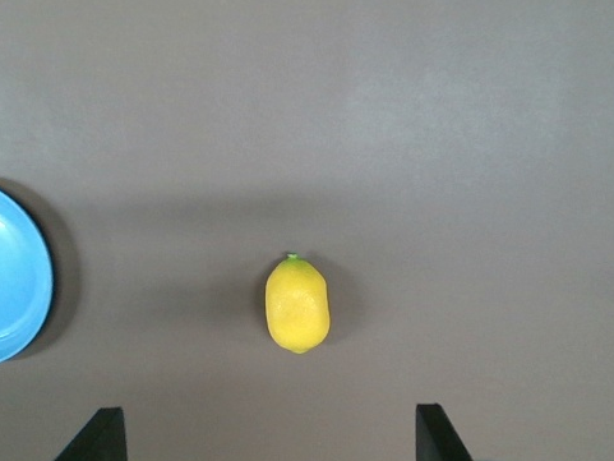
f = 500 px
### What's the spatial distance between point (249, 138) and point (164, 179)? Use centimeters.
9.4cm.

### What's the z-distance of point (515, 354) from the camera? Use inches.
19.1in.

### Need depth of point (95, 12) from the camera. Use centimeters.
46.9cm.

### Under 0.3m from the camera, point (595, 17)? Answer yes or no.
No.

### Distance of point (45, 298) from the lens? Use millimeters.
490mm.

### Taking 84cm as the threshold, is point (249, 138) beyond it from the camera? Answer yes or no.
No.

